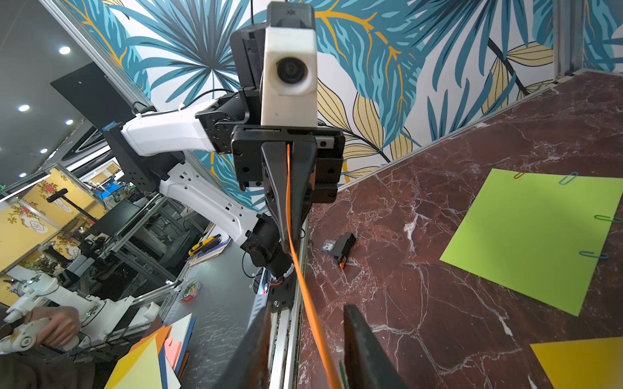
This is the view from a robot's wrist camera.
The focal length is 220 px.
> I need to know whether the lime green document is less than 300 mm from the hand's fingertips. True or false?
false
